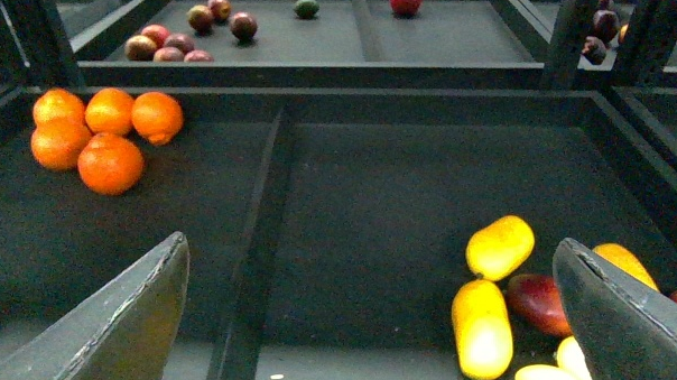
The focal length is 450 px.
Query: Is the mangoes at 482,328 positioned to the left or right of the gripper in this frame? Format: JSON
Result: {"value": "right"}
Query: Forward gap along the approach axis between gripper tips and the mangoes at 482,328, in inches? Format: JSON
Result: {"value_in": 9.7}
